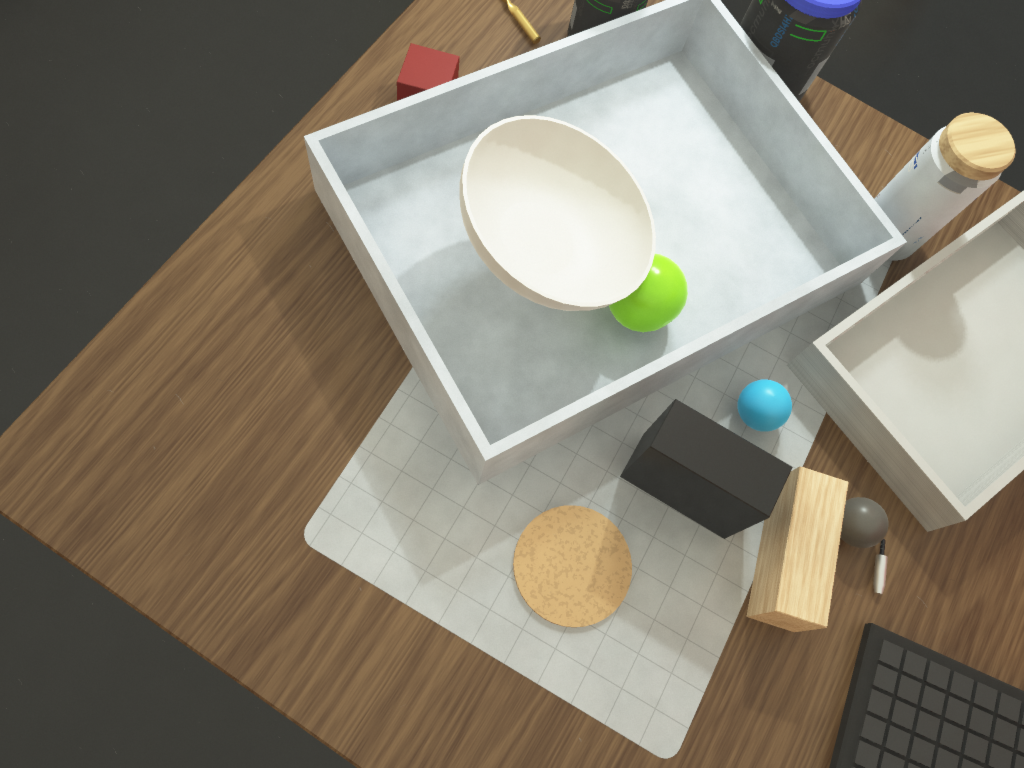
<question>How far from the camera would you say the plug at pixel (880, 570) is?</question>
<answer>About 642 mm.</answer>
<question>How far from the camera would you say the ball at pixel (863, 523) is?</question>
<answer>About 623 mm.</answer>
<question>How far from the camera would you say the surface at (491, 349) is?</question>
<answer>About 676 mm.</answer>
